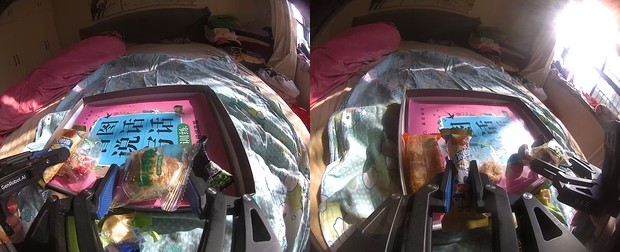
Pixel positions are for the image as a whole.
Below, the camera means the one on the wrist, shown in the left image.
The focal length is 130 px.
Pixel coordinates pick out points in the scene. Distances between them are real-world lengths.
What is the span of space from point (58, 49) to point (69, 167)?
9.535 ft

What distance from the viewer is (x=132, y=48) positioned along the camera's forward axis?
127.8 centimetres

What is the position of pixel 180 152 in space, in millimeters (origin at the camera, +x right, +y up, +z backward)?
(20, -20, -97)

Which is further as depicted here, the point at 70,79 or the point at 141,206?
the point at 70,79

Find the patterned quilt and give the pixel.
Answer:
(277,153)

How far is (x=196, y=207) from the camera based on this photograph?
0.219ft

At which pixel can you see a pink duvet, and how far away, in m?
[69,69], 0.519 m

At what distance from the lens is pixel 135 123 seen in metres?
0.221

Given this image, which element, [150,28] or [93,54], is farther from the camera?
[150,28]

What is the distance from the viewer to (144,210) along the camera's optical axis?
0.102 m

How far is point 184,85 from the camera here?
255mm

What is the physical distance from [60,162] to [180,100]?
0.242 meters

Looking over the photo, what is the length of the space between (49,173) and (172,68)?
48.5cm

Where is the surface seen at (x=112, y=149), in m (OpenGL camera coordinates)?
(-0.064, -0.036, -0.182)

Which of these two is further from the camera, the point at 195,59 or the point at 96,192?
the point at 195,59

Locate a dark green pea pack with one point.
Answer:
[212,171]

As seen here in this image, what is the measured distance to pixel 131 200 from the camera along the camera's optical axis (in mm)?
82

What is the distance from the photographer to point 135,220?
3.77 inches

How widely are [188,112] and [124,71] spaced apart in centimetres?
36.9

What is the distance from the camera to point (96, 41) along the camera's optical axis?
0.662 meters
